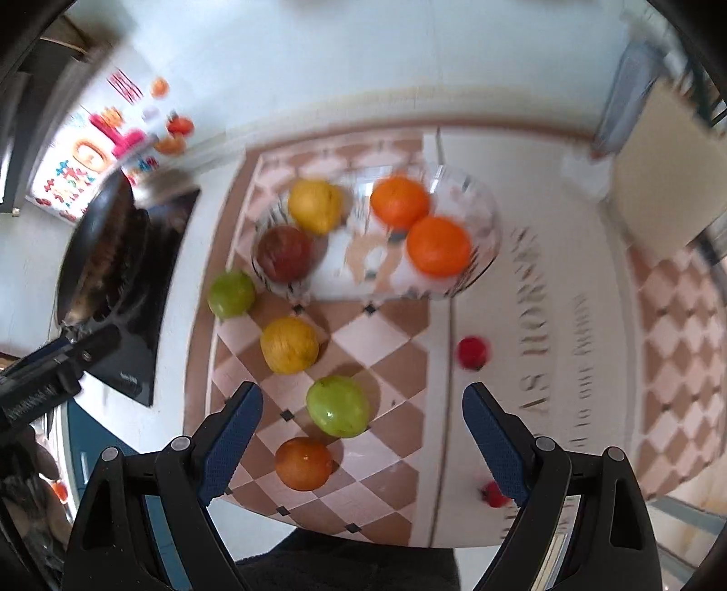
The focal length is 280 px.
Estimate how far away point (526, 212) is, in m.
0.276
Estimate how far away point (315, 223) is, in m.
0.281
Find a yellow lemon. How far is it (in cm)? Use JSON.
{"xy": [289, 343], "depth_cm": 25.4}
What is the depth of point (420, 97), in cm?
31.7
